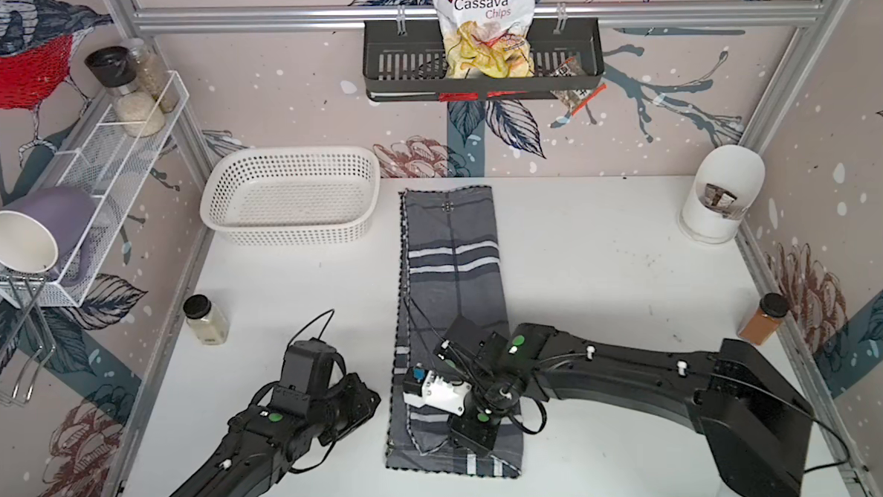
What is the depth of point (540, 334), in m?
0.629
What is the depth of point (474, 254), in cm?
108.2
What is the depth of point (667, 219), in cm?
117.0
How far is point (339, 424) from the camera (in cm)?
74.7
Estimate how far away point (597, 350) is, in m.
0.569
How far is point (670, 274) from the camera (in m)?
1.082
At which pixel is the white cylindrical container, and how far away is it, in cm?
(729, 178), 107.9 cm
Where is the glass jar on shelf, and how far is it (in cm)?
(150, 71), 86.2 cm
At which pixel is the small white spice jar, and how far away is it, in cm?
(206, 321), 93.1 cm
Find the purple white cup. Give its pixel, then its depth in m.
(39, 233), 0.619 m
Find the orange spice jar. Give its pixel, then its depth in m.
(768, 318), 0.917 m
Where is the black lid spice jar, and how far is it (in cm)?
(114, 66), 79.1 cm
